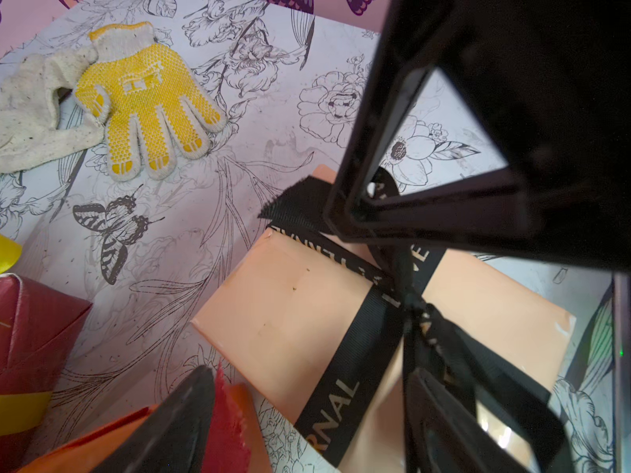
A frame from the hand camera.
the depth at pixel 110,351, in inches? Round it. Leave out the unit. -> 8
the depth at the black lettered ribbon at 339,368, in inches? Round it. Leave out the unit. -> 5
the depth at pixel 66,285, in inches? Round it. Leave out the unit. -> 9
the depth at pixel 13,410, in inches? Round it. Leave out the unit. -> 6
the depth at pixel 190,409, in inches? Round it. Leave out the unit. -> 3
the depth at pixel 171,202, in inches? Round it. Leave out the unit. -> 10
